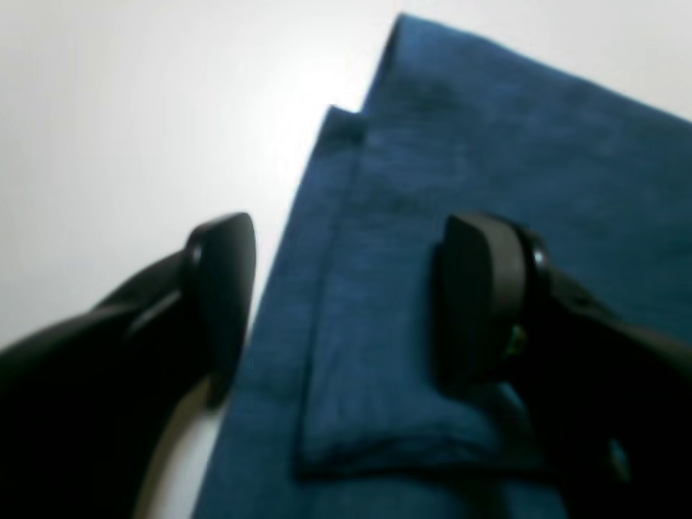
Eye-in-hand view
quick q: the white table @ 28,130 under 30 cm from the cam? Format: JSON
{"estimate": true}

Now find how far the point at 176,169 is from the point at 495,89. In centimeters, please. Format: JSON
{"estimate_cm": 11.8}

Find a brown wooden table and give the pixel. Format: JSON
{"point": null}

